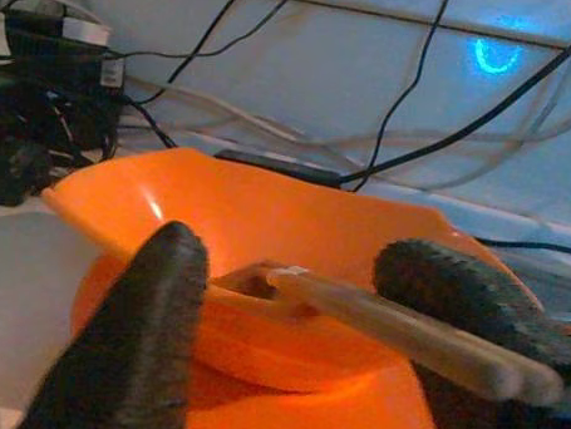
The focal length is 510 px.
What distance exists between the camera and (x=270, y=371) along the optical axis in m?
0.185

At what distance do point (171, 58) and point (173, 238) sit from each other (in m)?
0.512

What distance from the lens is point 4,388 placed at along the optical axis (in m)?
0.174

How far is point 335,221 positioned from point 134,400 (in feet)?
0.781

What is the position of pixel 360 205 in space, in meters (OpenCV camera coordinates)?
(0.043, -0.005, 0.295)

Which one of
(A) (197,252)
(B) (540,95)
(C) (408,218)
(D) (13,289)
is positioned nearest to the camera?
(A) (197,252)

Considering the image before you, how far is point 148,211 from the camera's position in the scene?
0.822 feet

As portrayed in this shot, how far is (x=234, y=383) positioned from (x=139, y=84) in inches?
18.05

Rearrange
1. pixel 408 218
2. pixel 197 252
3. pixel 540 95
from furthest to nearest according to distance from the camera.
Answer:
1. pixel 540 95
2. pixel 408 218
3. pixel 197 252

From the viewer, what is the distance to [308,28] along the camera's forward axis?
0.511 metres

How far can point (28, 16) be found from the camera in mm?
498

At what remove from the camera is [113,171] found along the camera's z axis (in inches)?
9.65

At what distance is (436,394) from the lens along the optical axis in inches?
3.16

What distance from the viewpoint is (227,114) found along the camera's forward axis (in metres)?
0.555

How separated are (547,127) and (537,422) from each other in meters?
0.481

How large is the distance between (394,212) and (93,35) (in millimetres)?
384

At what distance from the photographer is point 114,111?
0.548 metres

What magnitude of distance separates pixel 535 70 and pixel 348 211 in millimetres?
286

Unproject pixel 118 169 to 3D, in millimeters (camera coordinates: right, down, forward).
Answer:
(-83, -22, 249)

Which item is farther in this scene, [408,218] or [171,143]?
[171,143]

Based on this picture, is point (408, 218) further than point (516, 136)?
No

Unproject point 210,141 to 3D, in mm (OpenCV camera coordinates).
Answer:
(-84, -81, 563)

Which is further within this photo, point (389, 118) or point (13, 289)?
point (389, 118)
